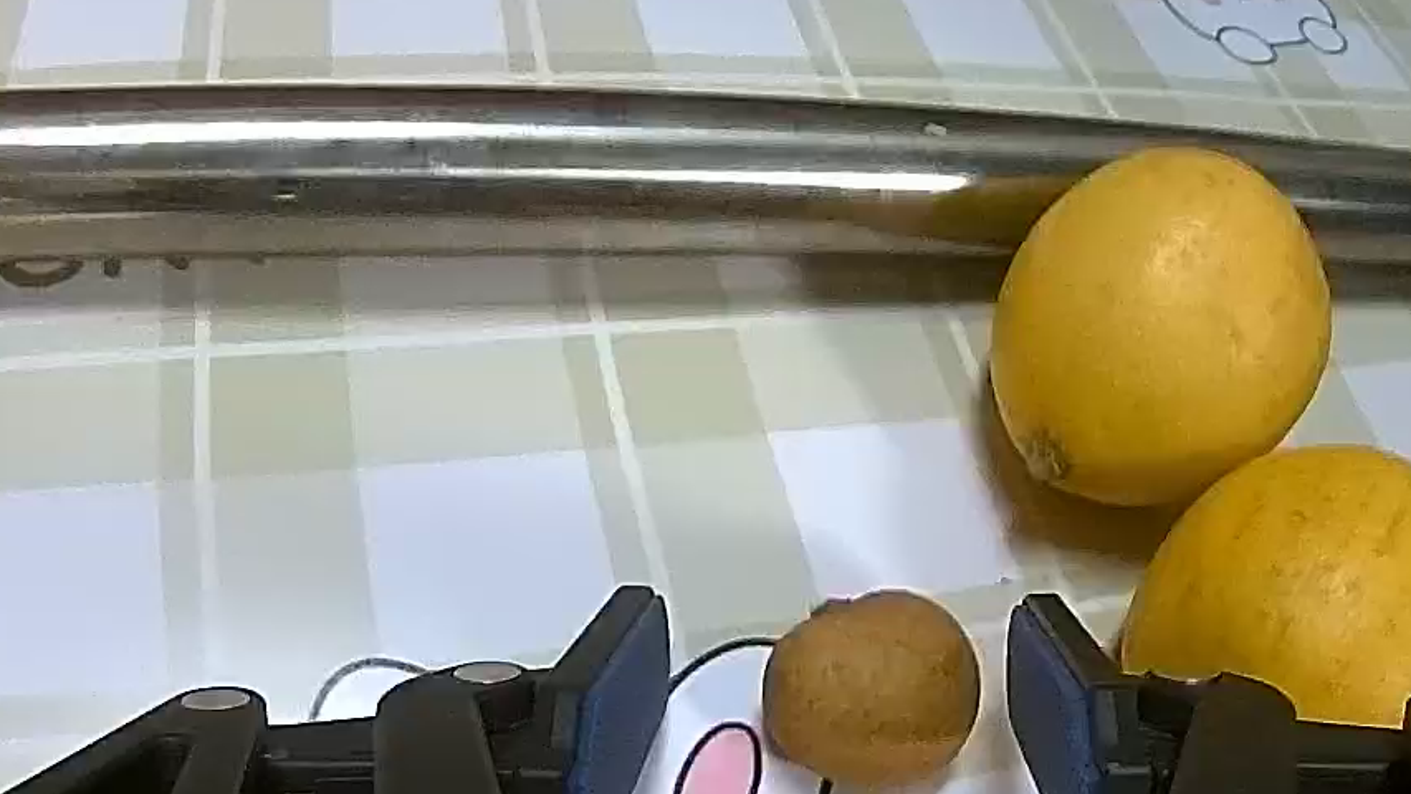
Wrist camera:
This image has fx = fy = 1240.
Operator: Would the yellow fruit at 1162,325 be in the half of this photo touching the neighbouring image if the neighbour went on the left?
Robot: no
Operator: Slicing the image top to bottom at a point between the small brown fruit at 875,683 and the yellow fruit at 1162,325, would the yellow fruit at 1162,325 be in the right or left half?
Robot: right
